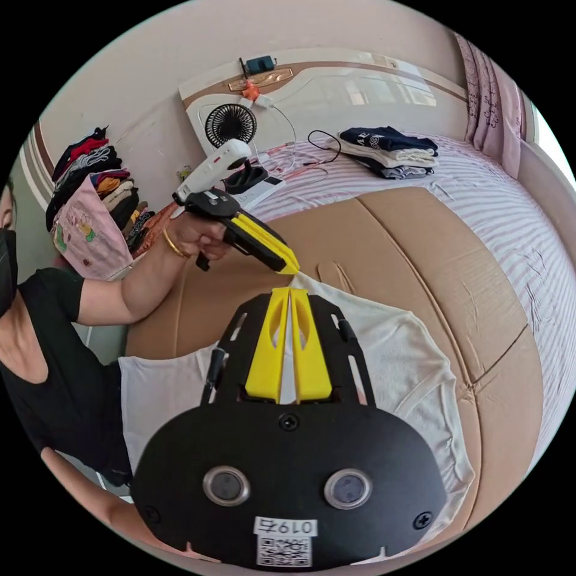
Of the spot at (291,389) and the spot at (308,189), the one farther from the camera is the spot at (308,189).
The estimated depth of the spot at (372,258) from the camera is 30.4 centimetres.
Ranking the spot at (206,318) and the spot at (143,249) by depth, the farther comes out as the spot at (143,249).
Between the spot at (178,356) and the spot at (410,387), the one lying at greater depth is the spot at (178,356).
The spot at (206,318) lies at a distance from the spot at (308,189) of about 47.1 centimetres.
